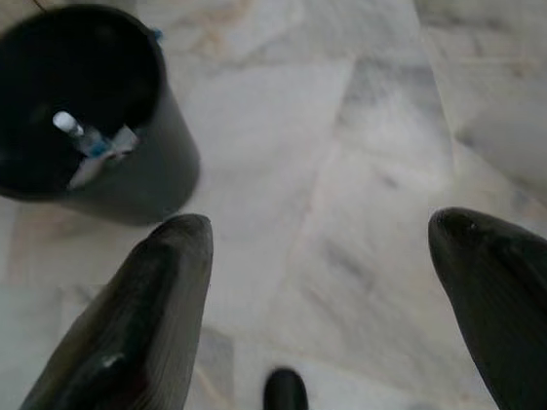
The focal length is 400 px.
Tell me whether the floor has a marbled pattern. Yes, the floor has a marbled pattern.
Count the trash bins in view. There is one trash bin.
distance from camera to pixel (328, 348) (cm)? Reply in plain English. Somewhere near 67.1 cm.
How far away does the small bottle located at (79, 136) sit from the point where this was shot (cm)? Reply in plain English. It's 71.8 cm away.
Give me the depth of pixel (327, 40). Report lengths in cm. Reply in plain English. 81.8 cm.
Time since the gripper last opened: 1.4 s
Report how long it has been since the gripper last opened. It has been 1.4 s since the gripper last opened.
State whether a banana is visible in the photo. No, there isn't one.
